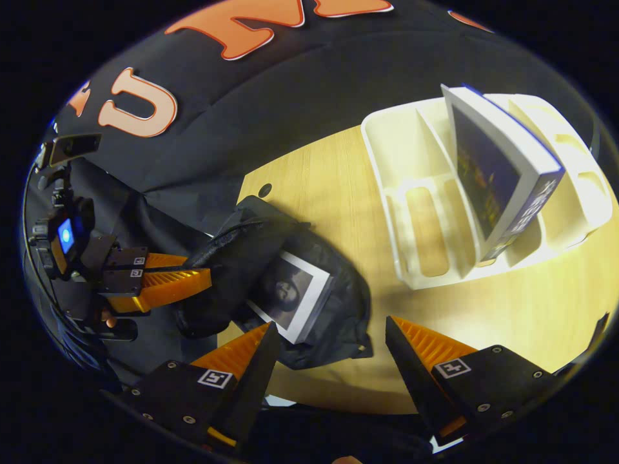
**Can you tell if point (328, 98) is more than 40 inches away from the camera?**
no

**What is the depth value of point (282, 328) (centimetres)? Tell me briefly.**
From where the picture was taken, point (282, 328) is about 34 centimetres away.

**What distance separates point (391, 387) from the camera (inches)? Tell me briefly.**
Point (391, 387) has a depth from the camera of 9 inches.

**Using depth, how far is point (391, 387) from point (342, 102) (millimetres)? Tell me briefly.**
The estimated distance from point (342, 102) to point (391, 387) is 693 millimetres.

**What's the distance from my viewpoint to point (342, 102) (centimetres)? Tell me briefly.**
Measured from the camera, point (342, 102) is 41 centimetres away.

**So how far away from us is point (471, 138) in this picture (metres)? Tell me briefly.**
Point (471, 138) is at a depth of 0.13 metres.

